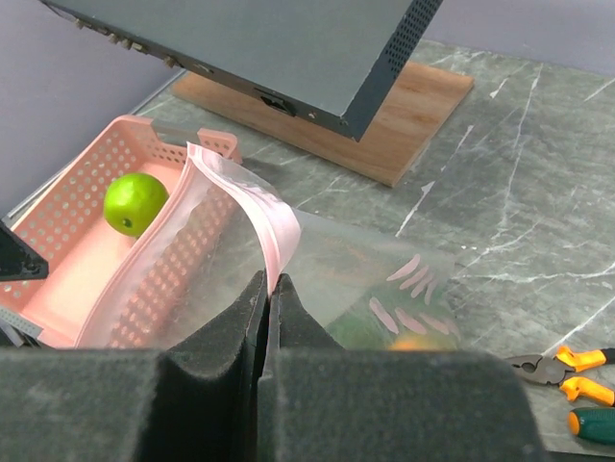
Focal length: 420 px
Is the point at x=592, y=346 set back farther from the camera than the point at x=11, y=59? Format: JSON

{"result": false}

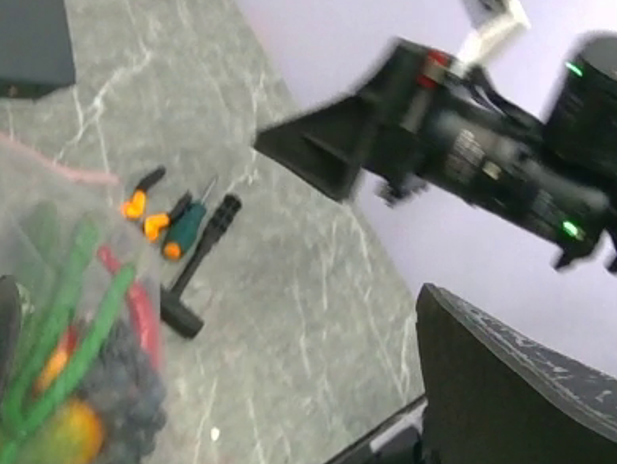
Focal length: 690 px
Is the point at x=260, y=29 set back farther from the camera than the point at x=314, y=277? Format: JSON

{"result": true}

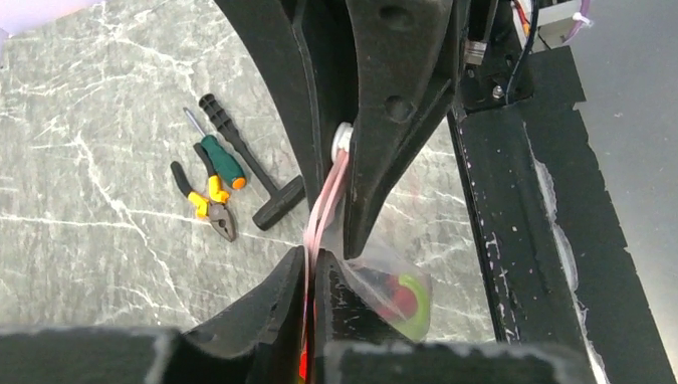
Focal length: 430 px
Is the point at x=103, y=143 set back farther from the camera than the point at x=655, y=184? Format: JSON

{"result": true}

